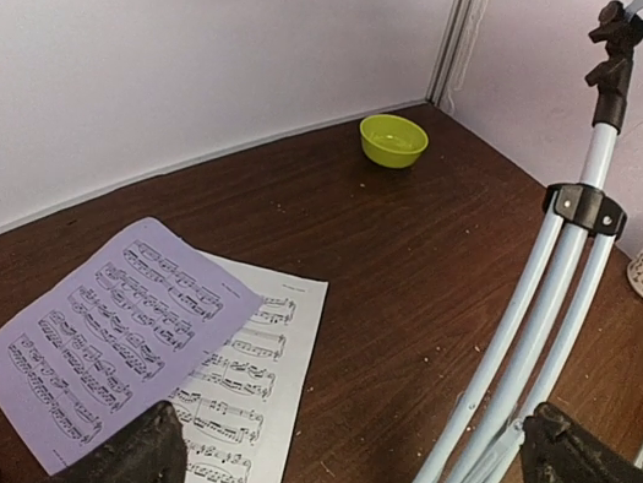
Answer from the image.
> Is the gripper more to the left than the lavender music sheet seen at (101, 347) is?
No.
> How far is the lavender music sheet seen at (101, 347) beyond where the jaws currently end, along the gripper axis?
About 213 mm.
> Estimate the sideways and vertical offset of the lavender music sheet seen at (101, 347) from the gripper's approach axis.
Left 266 mm and down 188 mm.
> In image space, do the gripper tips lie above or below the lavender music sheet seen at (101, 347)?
Below.
